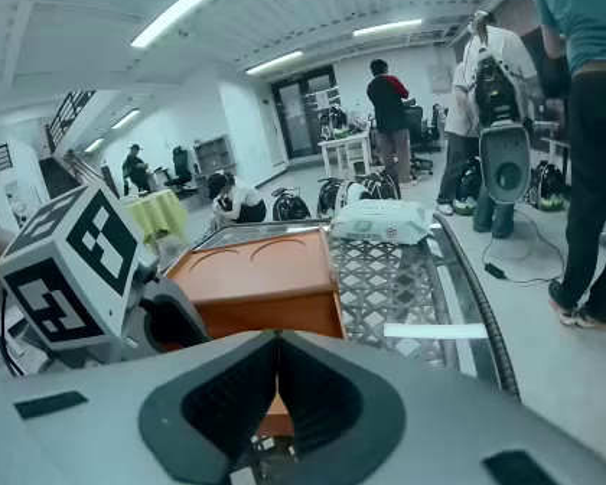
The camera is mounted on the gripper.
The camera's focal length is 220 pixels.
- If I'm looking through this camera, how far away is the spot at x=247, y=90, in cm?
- I'd estimate 431.0 cm.
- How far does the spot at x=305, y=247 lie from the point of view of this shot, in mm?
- About 313 mm from the camera.
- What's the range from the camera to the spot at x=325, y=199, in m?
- I'd say 2.115 m.
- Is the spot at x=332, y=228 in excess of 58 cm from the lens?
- No
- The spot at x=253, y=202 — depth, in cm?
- Maybe 223.9 cm.
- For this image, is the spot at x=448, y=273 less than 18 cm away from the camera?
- No
